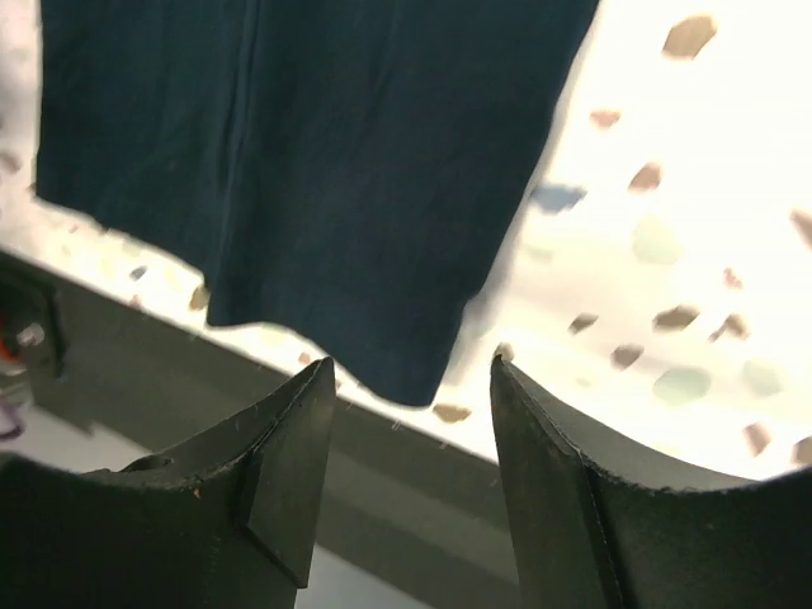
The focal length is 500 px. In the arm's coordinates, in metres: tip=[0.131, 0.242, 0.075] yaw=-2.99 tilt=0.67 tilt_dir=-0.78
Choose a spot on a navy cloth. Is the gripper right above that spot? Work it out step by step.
Navy cloth: pixel (331, 155)
Where the gripper would land: (482, 304)
Error right in the image ≈ -0.064 m
Error up in the image ≈ 0.058 m
Image right, in the arm's axes = (cos(yaw), sin(yaw)) = (cos(-2.99), sin(-2.99)) = (-0.989, -0.151)
Image up, in the arm's axes = (-sin(yaw), cos(yaw)) = (0.151, -0.989)
Move = error right × image right + error up × image up = -0.064 × (-0.989, -0.151) + 0.058 × (0.151, -0.989) = (0.072, -0.048) m
Goal = tip + move = (0.131, 0.242) + (0.072, -0.048) = (0.203, 0.194) m
Length of the move = √(0.072² + (-0.048)²) = 0.087 m
Lined up (within 0.02 m)? 0.087 ≥ 0.02, so no
